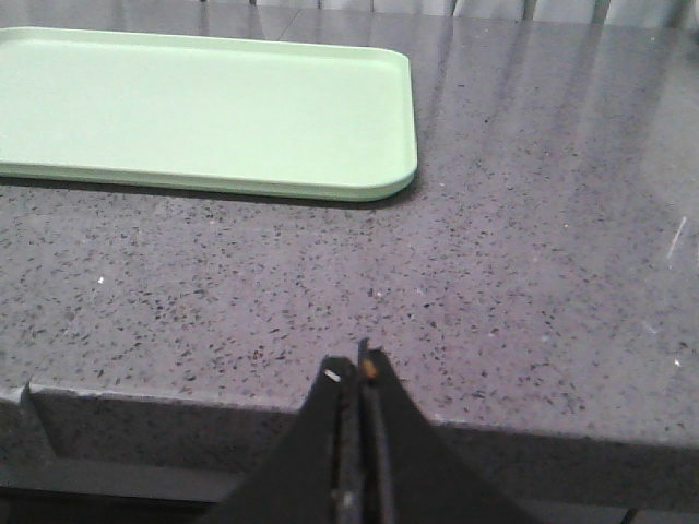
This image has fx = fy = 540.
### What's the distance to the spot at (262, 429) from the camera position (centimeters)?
Looks like 17.9 centimeters.

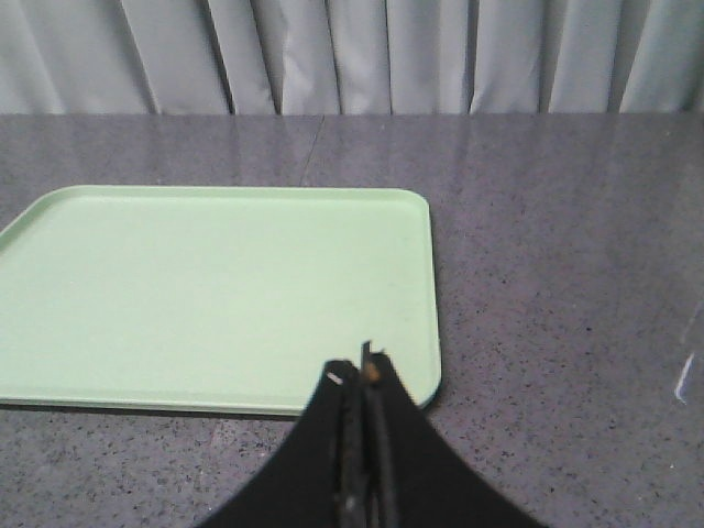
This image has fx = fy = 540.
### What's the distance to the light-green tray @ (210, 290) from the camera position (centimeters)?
Looks like 41.8 centimeters.

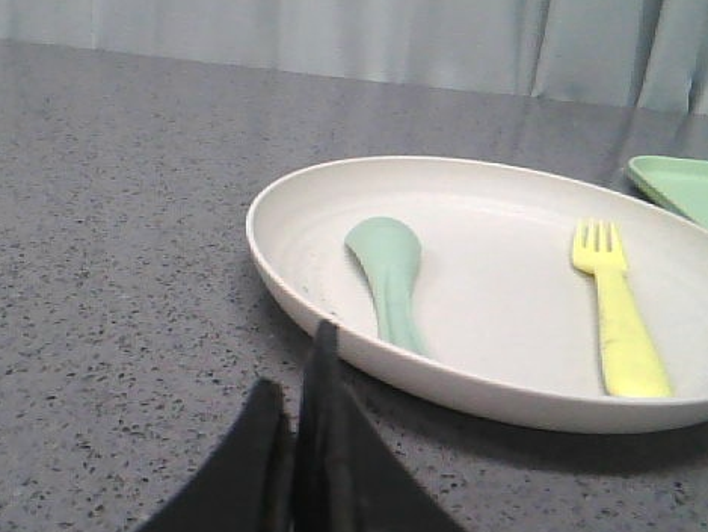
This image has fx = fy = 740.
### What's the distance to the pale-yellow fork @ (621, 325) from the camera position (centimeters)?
Looks like 30.4 centimeters.

